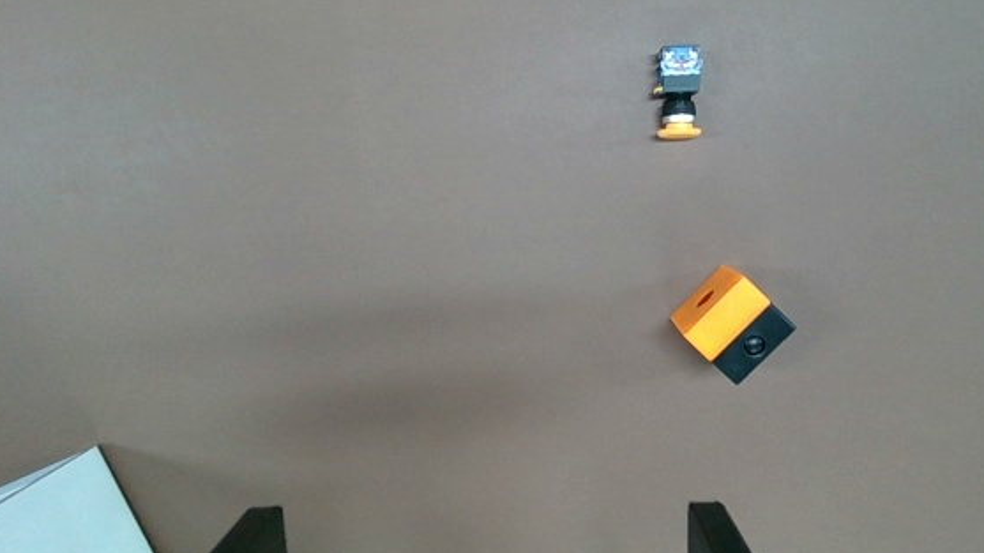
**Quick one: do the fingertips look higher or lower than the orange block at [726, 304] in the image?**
lower

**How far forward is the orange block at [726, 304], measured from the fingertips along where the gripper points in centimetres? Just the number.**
40.3

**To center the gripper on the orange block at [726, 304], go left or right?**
right

